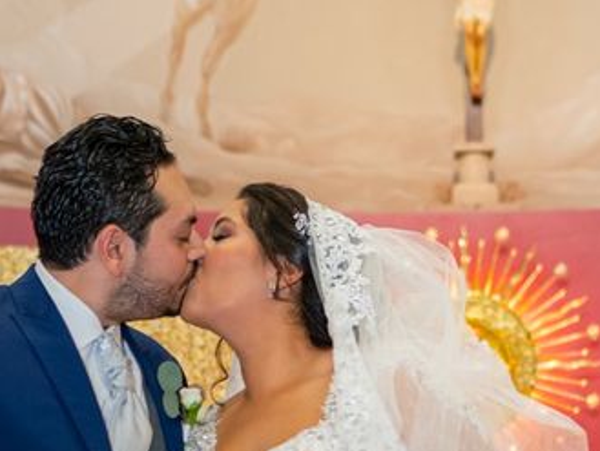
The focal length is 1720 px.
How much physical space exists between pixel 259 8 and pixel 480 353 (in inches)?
310

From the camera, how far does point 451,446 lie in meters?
3.49

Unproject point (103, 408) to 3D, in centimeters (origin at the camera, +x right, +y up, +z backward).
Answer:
(-38, -35, -332)

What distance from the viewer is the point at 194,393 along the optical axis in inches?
139

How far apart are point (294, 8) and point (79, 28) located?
4.70 ft

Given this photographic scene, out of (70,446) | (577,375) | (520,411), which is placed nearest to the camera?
(70,446)

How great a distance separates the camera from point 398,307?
3.79 metres

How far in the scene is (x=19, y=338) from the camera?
3189 mm

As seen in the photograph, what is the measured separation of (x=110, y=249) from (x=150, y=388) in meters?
0.42

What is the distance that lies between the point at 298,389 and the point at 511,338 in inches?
258

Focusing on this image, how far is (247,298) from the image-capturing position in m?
3.62

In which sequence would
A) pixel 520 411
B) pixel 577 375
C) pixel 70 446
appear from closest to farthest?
pixel 70 446 → pixel 520 411 → pixel 577 375

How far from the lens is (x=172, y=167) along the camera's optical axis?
131 inches

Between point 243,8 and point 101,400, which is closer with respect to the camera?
point 101,400

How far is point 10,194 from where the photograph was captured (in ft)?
35.4

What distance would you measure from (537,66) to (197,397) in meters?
8.22

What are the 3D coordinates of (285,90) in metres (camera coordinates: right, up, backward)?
(-0.10, 0.89, -11.43)

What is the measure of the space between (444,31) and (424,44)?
6.1 inches

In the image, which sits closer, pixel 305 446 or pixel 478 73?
pixel 305 446

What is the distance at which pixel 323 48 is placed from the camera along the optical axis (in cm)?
1145

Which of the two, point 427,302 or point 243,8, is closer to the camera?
point 427,302

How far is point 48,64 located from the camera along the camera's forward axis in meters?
11.1

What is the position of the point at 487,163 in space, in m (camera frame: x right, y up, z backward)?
(1.17, 0.39, -10.81)
